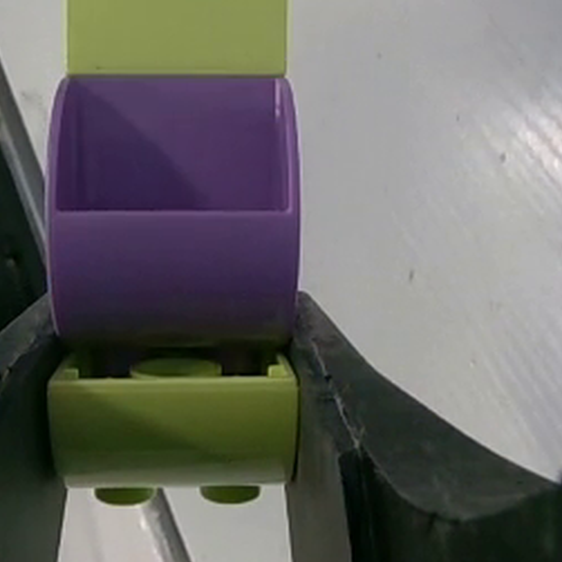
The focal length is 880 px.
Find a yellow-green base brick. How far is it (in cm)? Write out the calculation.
Pixel: (169, 426)
Edges: (172, 359), (172, 484)
Span in pixels = 484 - 359 = 125 px
True span: about 1.6 cm
Depth = focal length * true span / span in pixels = 880 * 1.6 / 125 = 11.3 cm
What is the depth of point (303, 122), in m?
0.339
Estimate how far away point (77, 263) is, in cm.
11.1
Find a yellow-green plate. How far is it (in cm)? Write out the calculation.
Pixel: (175, 7)
Edges: (65, 7), (287, 9)
Span in pixels = sqrt((287 - 65)^2 + (9 - 7)^2) = 222 px
True span: about 3.2 cm
Depth = focal length * true span / span in pixels = 880 * 3.2 / 222 = 12.7 cm
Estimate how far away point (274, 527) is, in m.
0.332
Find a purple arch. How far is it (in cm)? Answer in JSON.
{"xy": [175, 207], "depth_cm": 12.2}
